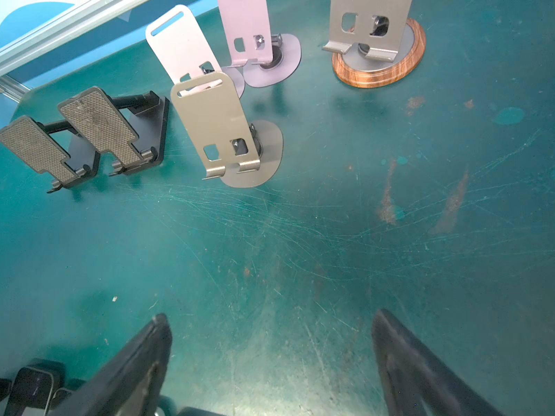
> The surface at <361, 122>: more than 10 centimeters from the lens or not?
yes
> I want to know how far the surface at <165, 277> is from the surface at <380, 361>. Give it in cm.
Roughly 22.3 centimeters in a straight line.
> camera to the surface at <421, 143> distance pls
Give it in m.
Depth: 0.212 meters.
